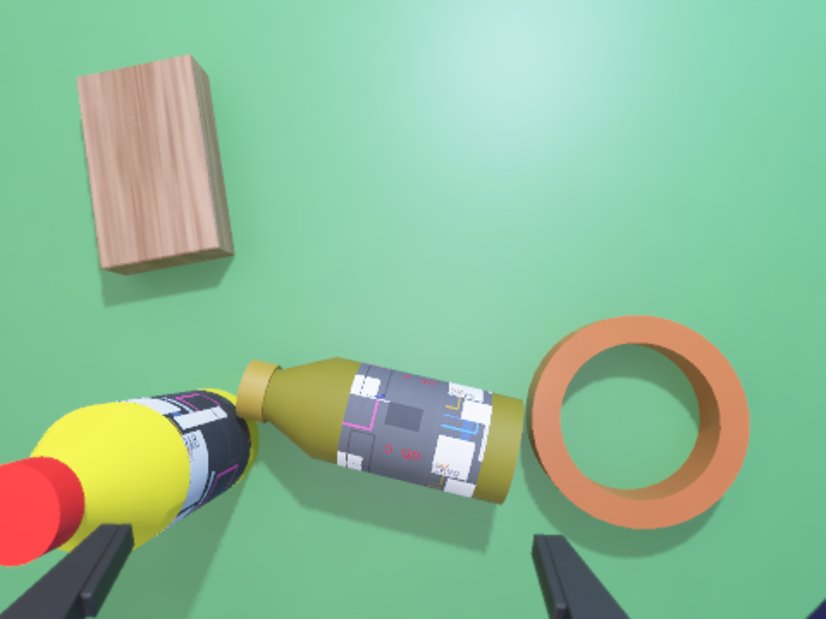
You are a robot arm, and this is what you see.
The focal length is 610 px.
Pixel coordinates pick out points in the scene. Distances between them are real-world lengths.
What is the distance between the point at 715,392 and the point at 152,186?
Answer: 30.2 cm.
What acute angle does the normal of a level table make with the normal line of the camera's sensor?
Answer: 5 degrees.
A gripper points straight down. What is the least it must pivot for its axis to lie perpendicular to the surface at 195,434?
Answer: 90 degrees.
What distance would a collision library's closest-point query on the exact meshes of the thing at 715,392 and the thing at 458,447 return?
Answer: 0.6 cm.
